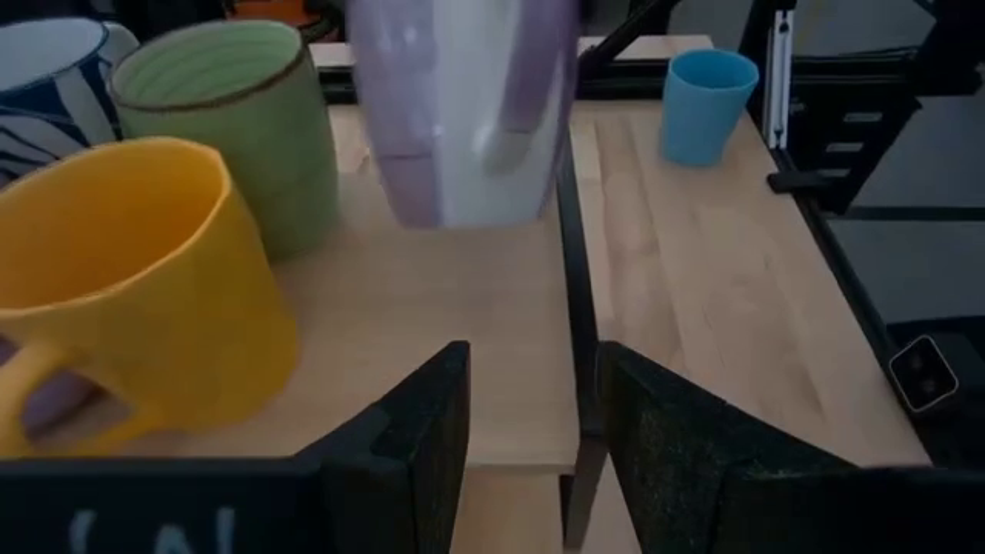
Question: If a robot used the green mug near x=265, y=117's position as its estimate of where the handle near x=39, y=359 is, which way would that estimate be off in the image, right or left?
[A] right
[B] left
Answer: [A]

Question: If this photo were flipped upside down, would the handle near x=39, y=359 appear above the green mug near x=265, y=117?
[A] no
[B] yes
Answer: [B]

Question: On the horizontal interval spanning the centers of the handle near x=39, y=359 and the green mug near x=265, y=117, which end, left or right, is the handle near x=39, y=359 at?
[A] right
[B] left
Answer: [B]

